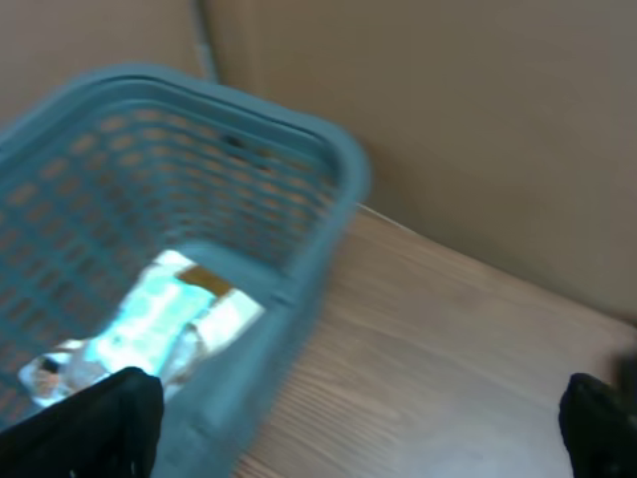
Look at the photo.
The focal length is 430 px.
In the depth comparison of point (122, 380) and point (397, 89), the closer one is point (122, 380).
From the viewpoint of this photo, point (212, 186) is 50.4 cm away.
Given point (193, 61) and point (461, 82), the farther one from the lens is point (193, 61).
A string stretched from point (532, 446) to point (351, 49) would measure 51.8 cm.
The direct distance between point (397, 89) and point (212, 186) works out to 24.9 cm.
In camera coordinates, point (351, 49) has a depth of 51.9 cm.
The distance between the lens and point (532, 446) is 48.0 cm.
